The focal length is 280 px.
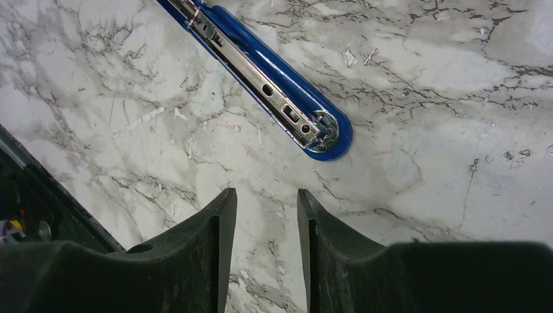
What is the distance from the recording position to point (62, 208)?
37.2 centimetres

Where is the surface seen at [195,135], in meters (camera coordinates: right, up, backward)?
(-0.073, 0.020, -0.253)

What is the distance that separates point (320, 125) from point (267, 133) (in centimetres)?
5.1

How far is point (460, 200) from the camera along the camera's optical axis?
165mm

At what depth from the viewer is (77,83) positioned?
0.329 m

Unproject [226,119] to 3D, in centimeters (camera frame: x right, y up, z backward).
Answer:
(-4.3, 3.3, -23.6)

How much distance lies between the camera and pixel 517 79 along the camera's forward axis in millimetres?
148

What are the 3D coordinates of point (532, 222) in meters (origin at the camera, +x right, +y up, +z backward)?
(0.137, -0.034, -0.151)

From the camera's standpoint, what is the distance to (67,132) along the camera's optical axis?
34.8 cm

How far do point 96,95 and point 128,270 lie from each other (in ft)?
1.101

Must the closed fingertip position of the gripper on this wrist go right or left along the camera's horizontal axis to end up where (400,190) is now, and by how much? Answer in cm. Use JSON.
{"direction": "right", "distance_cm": 8.3}

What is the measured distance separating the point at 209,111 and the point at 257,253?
0.127 meters

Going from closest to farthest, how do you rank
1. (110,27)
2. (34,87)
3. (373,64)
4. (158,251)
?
1. (158,251)
2. (373,64)
3. (110,27)
4. (34,87)

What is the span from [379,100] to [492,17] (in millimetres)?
70

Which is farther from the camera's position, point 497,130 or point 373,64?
point 373,64

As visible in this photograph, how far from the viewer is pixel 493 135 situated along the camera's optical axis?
0.508ft

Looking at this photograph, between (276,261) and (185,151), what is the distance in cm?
12.7

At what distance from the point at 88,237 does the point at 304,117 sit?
1.097ft

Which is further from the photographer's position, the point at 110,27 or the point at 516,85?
the point at 110,27

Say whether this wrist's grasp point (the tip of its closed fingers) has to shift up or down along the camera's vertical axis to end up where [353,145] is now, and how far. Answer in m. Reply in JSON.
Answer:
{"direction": "up", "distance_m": 0.027}

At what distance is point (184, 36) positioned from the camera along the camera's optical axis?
0.248 m

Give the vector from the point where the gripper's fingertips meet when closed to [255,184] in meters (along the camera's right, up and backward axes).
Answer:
(-0.013, -0.002, -0.080)

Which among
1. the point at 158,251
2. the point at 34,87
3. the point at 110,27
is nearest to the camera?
the point at 158,251

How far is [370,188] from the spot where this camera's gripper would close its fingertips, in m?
0.077

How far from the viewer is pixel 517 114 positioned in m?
0.149

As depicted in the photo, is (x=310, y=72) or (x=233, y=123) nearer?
(x=310, y=72)

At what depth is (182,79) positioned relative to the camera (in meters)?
0.254
